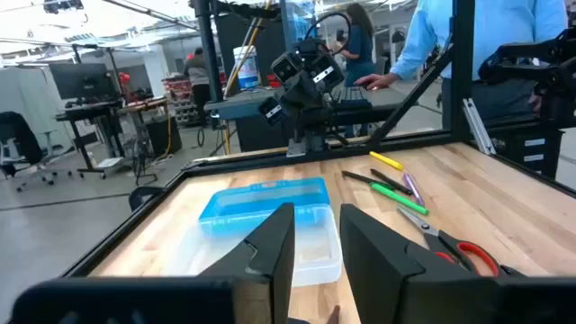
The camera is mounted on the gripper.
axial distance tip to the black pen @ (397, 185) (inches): 13.7
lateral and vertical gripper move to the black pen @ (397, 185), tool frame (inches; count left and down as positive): [-6.6, 5.6]
